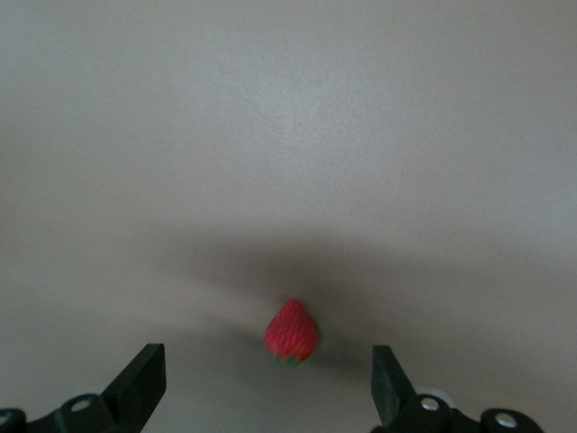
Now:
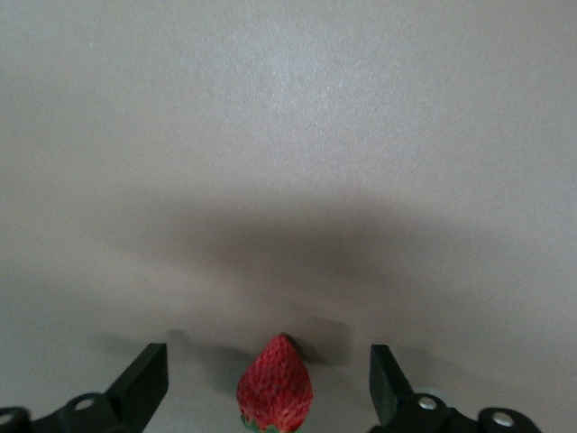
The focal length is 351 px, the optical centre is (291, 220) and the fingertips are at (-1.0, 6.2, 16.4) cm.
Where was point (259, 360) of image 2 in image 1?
[278, 315]
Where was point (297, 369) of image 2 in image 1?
[305, 319]
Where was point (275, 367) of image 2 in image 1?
[290, 318]
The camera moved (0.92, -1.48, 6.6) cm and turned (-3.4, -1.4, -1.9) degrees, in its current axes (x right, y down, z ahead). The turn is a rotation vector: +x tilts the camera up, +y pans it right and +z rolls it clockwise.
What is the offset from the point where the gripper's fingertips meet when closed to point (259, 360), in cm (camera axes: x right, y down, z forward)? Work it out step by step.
Match in image 1: (278, 315)
Lens distortion: small
Without the rotation = (278, 315) rotated by (3.4, 1.4, 1.9) degrees = (284, 293)
Parallax in y = 293 - 360 = -67 px
Pixels from centre = 293 - 220 = 73 px
Depth = (focal length * move down - pixels from centre * move ahead) / parallax = (351 * (-1.48) - 73 * 6.6) / (-67) = (-519.48 - 481.8) / (-67) = -1001.28 / (-67) = 14.9 cm
Right of the camera = (x - centre x) * depth / focal length = (259 - 291) * 14.9 / 351 = -1.4 cm
Down from the camera = (y - centre y) * depth / focal length = (360 - 220) * 14.9 / 351 = 5.9 cm
From the fingertips = (right, down, depth) - fingertips = (-1.4, 5.9, 14.9) - (-1.0, 6.2, 16.4) = (-0.4, -0.3, -1.5) cm
Between the fingers? yes
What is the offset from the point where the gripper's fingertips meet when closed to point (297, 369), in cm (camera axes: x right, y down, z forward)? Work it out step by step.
Match in image 1: (305, 319)
Lens distortion: small
Without the rotation = (305, 319) rotated by (3.4, 1.4, 1.9) degrees = (310, 298)
Parallax in y = 298 - 369 = -71 px
Pixels from centre = 298 - 220 = 78 px
Depth = (focal length * move down - pixels from centre * move ahead) / parallax = (351 * (-1.48) - 78 * 6.6) / (-71) = (-519.48 - 514.8) / (-71) = -1034.28 / (-71) = 14.6 cm
Right of the camera = (x - centre x) * depth / focal length = (297 - 291) * 14.6 / 351 = 0.2 cm
Down from the camera = (y - centre y) * depth / focal length = (369 - 220) * 14.6 / 351 = 6.2 cm
From the fingertips = (right, down, depth) - fingertips = (0.2, 6.2, 14.6) - (-1.0, 6.2, 16.4) = (1.2, 0.0, -1.8) cm
Between the fingers? yes
